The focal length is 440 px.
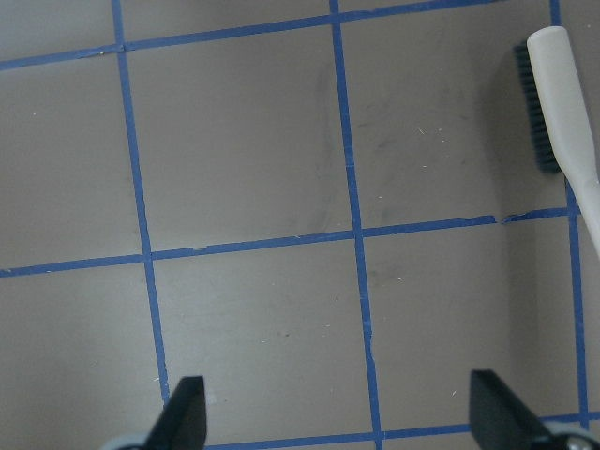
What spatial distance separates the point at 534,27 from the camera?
465mm

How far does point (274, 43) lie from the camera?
0.48m

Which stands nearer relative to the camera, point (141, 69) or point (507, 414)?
point (507, 414)

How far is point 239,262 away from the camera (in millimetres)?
500

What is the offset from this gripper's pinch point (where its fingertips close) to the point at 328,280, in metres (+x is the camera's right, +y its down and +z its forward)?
(0.019, 0.004, 0.337)

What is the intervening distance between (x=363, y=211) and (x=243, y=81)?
0.647ft

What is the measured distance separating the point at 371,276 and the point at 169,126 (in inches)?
11.22

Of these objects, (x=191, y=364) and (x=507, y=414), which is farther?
(x=191, y=364)

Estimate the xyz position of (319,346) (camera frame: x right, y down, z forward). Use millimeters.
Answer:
(21, 139, 504)

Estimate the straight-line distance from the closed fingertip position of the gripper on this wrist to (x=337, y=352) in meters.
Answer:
0.35

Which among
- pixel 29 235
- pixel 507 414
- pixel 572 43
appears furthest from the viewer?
pixel 29 235

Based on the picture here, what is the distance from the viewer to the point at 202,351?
51.0 centimetres

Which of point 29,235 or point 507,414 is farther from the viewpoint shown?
point 29,235

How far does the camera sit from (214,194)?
49.5 cm

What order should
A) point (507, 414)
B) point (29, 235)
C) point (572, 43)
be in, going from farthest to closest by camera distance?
point (29, 235) > point (572, 43) > point (507, 414)

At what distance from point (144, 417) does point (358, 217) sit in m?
0.35

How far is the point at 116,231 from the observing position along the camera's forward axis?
0.50 metres

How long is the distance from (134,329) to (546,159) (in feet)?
1.66

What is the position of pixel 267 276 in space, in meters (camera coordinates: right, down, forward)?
(-0.039, 0.057, 0.500)

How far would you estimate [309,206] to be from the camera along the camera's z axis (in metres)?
0.49

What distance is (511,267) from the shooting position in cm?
48.7

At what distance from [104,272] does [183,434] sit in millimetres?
436

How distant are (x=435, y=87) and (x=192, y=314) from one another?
374 mm

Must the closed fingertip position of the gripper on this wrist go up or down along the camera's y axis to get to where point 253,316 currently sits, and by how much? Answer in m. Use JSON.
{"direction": "down", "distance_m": 0.046}

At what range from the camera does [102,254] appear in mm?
506

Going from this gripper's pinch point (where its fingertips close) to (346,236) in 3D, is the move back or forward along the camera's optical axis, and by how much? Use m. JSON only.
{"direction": "forward", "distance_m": 0.332}

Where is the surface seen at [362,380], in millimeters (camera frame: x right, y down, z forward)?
(71, 178, 505)
